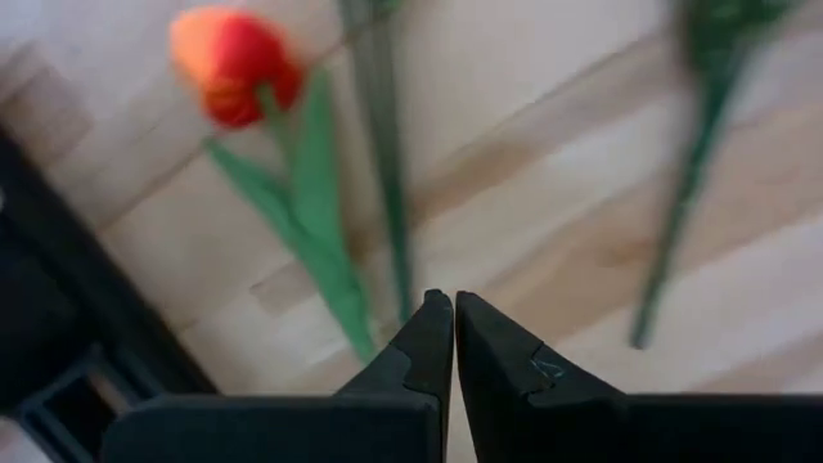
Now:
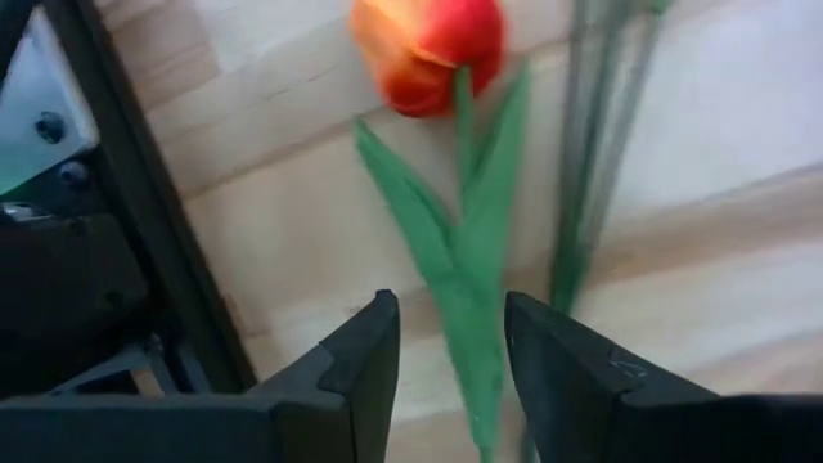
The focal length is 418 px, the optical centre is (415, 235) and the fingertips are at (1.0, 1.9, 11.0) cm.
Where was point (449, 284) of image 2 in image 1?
[311, 252]
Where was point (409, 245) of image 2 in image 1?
[276, 228]
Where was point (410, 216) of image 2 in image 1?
[269, 205]
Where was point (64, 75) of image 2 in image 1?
out of view
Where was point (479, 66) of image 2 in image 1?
[276, 79]
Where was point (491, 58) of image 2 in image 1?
[286, 71]
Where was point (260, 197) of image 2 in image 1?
[155, 217]
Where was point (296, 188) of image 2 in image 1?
[180, 203]
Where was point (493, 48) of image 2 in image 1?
[278, 64]
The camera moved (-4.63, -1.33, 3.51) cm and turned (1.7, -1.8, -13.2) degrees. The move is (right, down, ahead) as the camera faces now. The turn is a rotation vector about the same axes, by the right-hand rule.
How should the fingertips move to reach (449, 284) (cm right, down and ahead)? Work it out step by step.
Match in image 1: (311, 252)
Lens distortion: small
Corrected for the turn = (311, 252) rotated by (-1.7, 1.8, 13.2) degrees = (322, 242)
Shift in x = 322 - 449 = -127 px
Pixels from centre = 322 - 415 = -93 px
Depth = (focal length · move right - pixels from centre · move ahead) / shift = (418 · (-4.63) - (-93) · 3.51) / (-127) = (-1935.34 - (-326.43)) / (-127) = -1608.91 / (-127) = 12.7 cm
Right of the camera = (x - centre x) · depth / focal length = (449 - 415) · 12.7 / 418 = 1.0 cm
Down from the camera = (y - centre y) · depth / focal length = (284 - 235) · 12.7 / 418 = 1.5 cm
Offset = (right, down, depth) - fingertips = (1.0, 1.5, 12.7) - (1.0, 1.9, 11.0) = (0.0, -0.4, 1.7) cm
Between the fingers? no
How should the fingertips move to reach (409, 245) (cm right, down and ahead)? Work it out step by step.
Match in image 1: (276, 228)
Lens distortion: small
Corrected for the turn = (276, 228) rotated by (-1.7, 1.8, 13.2) degrees = (294, 211)
Shift in x = 294 - 409 = -115 px
Pixels from centre = 294 - 415 = -121 px
Depth = (focal length · move right - pixels from centre · move ahead) / shift = (418 · (-4.63) - (-121) · 3.51) / (-115) = (-1935.34 - (-424.71)) / (-115) = -1510.63 / (-115) = 13.1 cm
Right of the camera = (x - centre x) · depth / focal length = (409 - 415) · 13.1 / 418 = -0.2 cm
Down from the camera = (y - centre y) · depth / focal length = (245 - 235) · 13.1 / 418 = 0.3 cm
Offset = (right, down, depth) - fingertips = (-0.2, 0.3, 13.1) - (1.0, 1.9, 11.0) = (-1.2, -1.6, 2.1) cm
Between the fingers? no
